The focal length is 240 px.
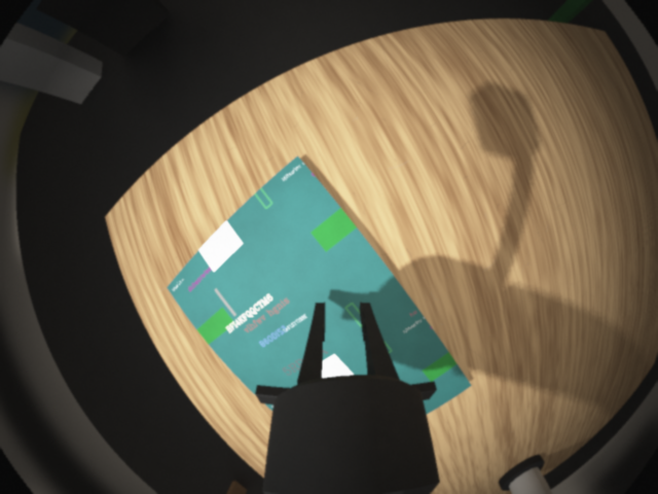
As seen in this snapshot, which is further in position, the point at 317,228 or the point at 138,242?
the point at 138,242

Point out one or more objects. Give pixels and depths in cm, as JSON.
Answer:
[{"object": "book", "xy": [281, 286], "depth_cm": 17.4}]

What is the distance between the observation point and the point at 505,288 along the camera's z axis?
0.164 m

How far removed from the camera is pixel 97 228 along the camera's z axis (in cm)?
102.8

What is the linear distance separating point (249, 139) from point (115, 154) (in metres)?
1.520

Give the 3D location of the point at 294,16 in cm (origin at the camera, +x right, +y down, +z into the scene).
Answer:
(-16.8, -111.9, 77.4)

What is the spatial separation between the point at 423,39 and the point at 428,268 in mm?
204

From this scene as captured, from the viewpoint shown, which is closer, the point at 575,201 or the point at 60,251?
the point at 575,201

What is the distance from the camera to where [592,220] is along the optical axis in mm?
143

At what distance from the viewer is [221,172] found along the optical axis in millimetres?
179

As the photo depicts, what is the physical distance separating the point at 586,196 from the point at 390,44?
0.250 metres

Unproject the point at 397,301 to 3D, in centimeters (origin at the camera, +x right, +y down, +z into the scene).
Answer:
(5.0, 3.9, 16.6)

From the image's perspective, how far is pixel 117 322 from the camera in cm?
108.7

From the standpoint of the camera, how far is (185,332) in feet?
0.660

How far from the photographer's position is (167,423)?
1165mm

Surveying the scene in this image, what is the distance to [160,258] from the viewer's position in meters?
0.195

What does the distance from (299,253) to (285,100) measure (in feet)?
0.407
